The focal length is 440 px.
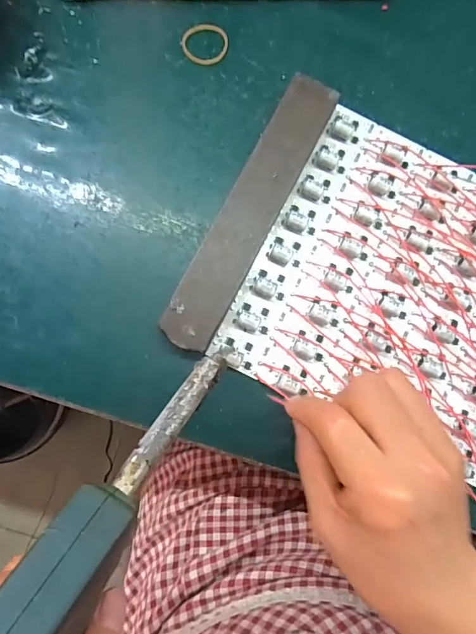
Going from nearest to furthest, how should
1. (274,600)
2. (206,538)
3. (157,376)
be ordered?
1. (157,376)
2. (274,600)
3. (206,538)

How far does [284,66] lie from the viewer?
319 mm

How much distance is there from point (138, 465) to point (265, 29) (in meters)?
0.311

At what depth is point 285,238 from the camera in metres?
0.299

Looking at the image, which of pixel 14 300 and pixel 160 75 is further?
pixel 160 75

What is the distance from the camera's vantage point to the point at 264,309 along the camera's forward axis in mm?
290

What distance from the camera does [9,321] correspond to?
275 mm

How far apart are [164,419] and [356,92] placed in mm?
270

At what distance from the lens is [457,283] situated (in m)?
0.305

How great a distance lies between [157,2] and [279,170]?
0.157 metres

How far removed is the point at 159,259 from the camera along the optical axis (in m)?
0.290

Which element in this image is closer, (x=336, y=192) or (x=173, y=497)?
(x=336, y=192)

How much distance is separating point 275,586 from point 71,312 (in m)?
0.238

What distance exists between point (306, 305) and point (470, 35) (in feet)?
0.835

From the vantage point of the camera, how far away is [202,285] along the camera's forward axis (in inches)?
10.78

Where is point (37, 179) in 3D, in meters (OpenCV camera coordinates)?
(-0.132, -0.090, 0.289)

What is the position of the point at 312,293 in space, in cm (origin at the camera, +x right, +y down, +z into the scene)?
(5.0, -1.6, 29.5)

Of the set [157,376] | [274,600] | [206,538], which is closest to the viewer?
[157,376]

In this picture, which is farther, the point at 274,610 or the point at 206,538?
the point at 206,538

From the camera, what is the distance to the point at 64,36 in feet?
1.009

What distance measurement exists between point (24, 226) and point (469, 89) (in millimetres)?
338

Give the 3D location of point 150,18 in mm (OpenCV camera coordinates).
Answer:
(-62, -213, 313)

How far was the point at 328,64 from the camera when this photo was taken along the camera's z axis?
31.9cm
